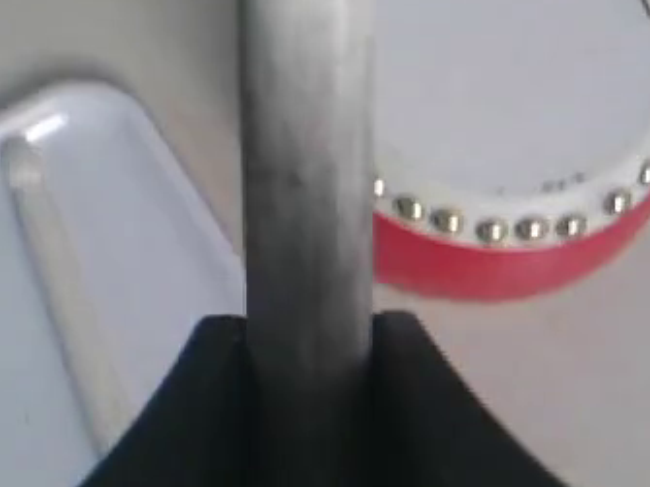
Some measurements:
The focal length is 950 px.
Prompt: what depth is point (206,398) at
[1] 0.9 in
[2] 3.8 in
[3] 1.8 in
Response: [2] 3.8 in

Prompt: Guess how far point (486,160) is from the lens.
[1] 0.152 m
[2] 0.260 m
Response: [2] 0.260 m

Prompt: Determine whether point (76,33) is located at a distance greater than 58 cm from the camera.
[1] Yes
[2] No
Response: [2] No

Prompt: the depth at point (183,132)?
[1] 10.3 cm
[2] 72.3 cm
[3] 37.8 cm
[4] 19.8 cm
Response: [3] 37.8 cm

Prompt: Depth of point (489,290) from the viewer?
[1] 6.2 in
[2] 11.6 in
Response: [2] 11.6 in

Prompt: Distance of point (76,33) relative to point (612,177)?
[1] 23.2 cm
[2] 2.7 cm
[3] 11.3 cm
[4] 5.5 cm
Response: [1] 23.2 cm

